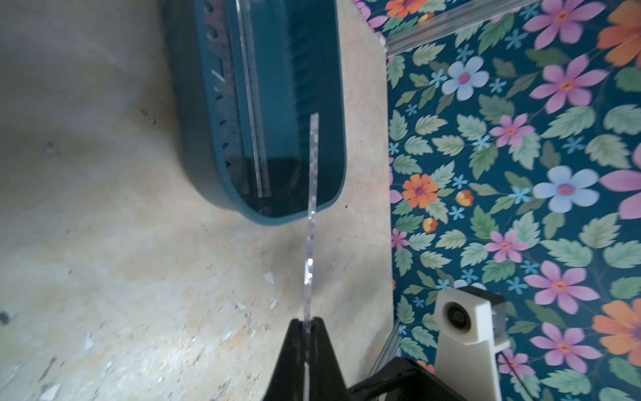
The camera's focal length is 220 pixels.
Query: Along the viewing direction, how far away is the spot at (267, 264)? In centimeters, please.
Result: 24.9 cm
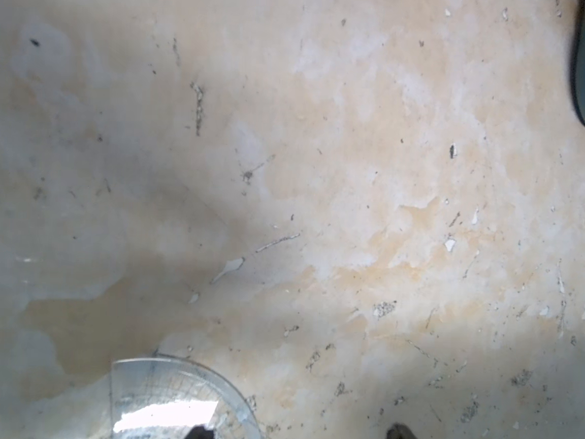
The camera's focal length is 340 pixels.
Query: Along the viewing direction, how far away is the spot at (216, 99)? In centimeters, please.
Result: 12.9 cm
